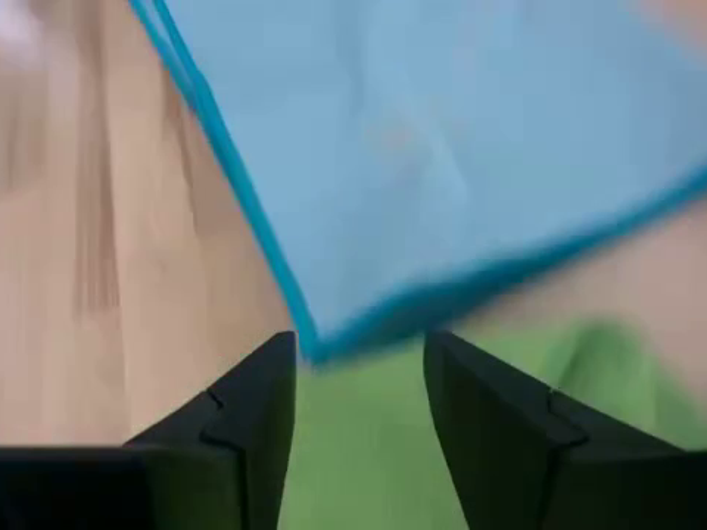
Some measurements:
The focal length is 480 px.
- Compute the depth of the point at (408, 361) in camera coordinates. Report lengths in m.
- ~0.183 m.
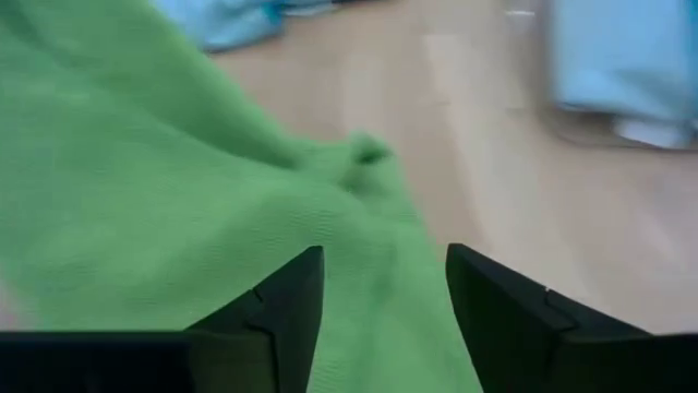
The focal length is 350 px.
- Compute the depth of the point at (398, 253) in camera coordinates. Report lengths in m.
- ~0.185 m.
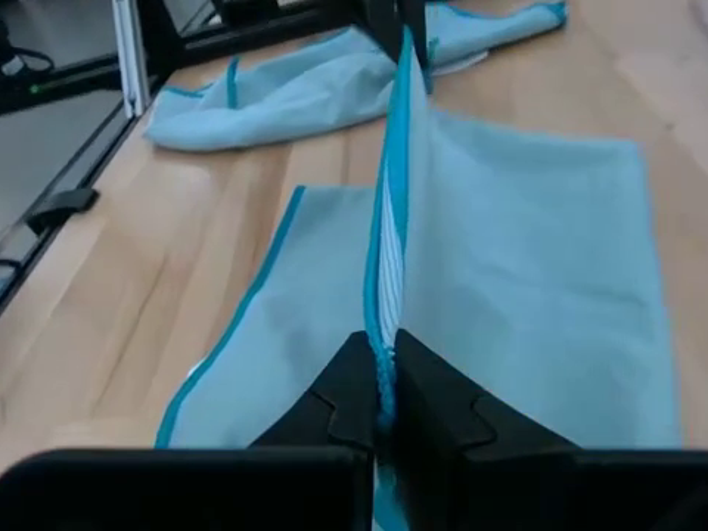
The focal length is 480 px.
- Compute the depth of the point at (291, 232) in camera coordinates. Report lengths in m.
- ~0.290 m.
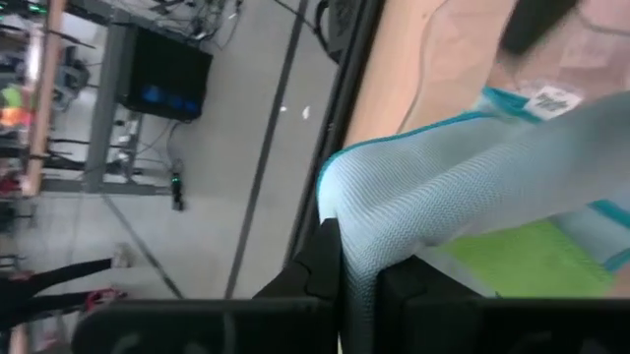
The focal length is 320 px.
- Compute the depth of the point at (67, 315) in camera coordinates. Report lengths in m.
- ~2.848 m.
